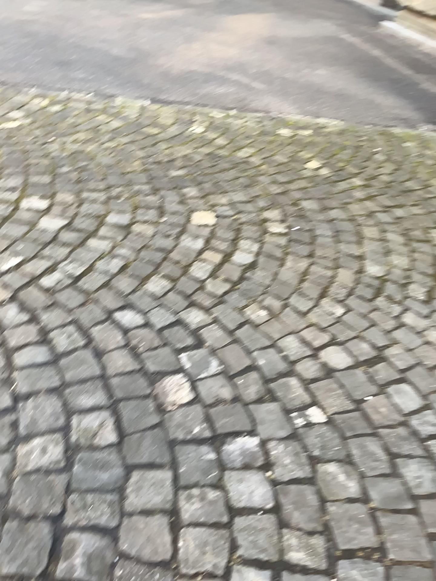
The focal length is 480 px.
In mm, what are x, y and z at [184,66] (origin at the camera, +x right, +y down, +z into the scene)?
(-276, -1815, 4004)

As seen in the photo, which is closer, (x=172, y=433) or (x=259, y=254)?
(x=172, y=433)

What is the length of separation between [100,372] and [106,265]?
0.49m

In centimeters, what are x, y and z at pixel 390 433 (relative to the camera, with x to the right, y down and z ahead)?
(46, 39, 127)

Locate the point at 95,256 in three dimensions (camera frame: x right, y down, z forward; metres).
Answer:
(-0.42, -0.10, 1.68)

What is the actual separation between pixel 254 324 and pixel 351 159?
1.76 m

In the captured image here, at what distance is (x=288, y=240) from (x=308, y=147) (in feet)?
3.89

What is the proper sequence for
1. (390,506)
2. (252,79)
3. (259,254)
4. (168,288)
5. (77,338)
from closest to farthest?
(390,506) → (77,338) → (168,288) → (259,254) → (252,79)

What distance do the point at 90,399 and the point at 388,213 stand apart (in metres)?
1.72

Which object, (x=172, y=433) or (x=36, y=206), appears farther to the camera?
(x=36, y=206)

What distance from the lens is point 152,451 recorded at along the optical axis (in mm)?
1090

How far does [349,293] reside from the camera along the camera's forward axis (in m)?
1.75

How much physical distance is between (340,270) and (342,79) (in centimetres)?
323

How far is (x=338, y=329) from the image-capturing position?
1.58 m

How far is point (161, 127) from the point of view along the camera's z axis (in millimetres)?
2822

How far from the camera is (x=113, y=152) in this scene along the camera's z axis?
2.42 metres

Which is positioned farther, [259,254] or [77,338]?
[259,254]

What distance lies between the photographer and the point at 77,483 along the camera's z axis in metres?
1.00

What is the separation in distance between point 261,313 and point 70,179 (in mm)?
1098

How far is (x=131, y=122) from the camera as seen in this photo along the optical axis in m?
2.81

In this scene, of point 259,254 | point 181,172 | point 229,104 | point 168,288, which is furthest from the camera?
point 229,104

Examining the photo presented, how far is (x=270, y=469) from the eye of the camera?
109cm

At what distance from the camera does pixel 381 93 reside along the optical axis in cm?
439
